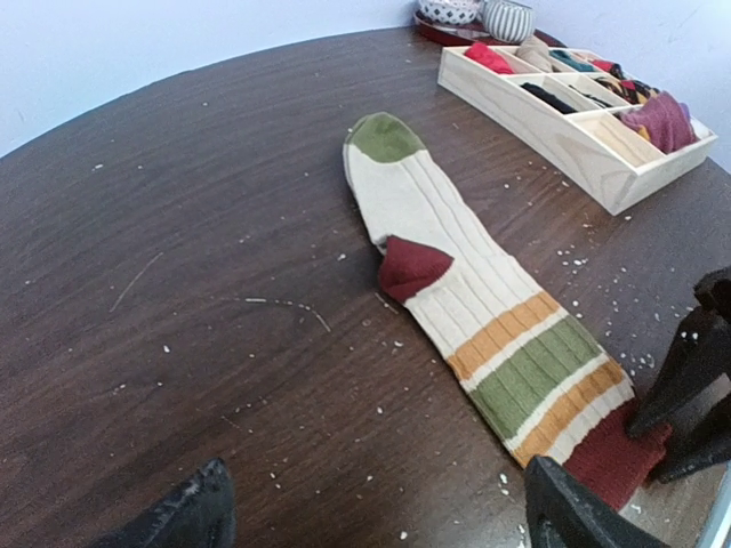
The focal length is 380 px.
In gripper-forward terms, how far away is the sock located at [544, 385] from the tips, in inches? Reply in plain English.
3.3 inches from the fingertips.
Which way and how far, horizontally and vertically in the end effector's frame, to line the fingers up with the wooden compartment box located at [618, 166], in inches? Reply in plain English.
It's 8.0 inches to the right and 2.5 inches up in the gripper's frame.
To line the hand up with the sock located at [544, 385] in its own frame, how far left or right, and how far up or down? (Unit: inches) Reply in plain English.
In gripper coordinates, pointing the fingers straight at the sock located at [544, 385] calls for a shift of 3.4 inches to the right and 1.5 inches down.
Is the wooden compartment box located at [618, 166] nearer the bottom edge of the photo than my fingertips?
No.
